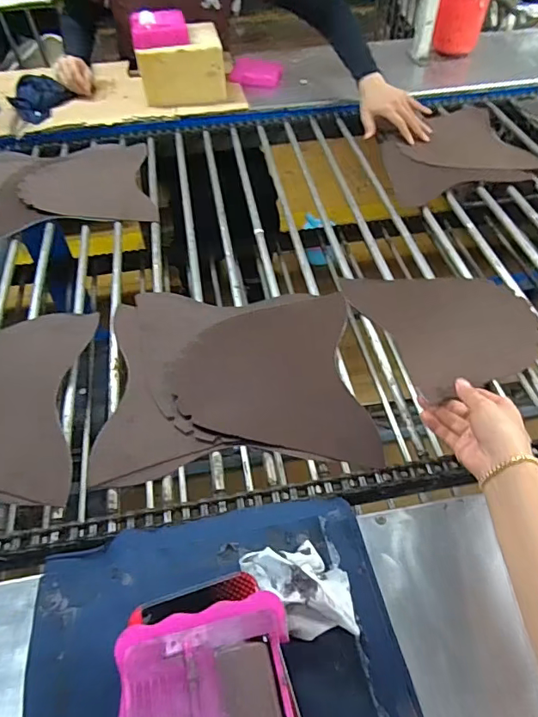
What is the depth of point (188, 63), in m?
0.969
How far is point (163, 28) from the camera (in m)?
0.968
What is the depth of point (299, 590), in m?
0.392
